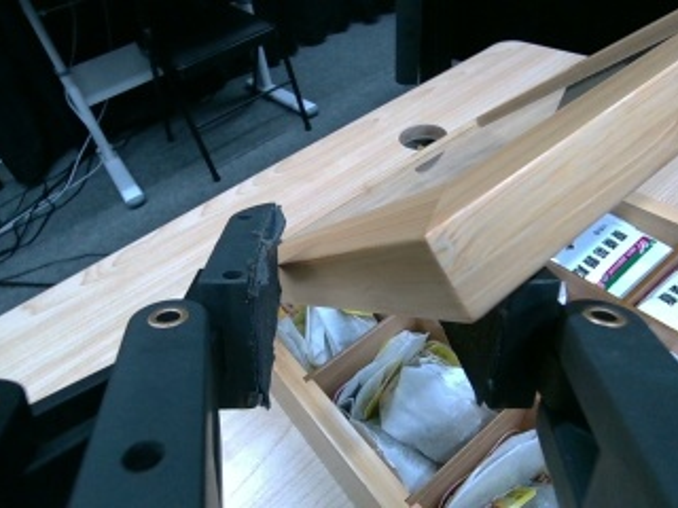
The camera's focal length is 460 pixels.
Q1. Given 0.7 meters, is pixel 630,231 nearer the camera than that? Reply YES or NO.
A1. YES.

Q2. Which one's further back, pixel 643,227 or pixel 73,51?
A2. pixel 73,51

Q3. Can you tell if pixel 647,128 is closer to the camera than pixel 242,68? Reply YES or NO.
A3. YES.

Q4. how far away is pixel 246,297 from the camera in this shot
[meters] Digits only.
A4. 0.083

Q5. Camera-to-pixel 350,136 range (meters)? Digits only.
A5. 0.507

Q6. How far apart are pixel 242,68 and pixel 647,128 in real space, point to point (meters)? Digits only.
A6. 2.342

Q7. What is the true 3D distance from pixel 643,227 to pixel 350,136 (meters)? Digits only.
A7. 0.312

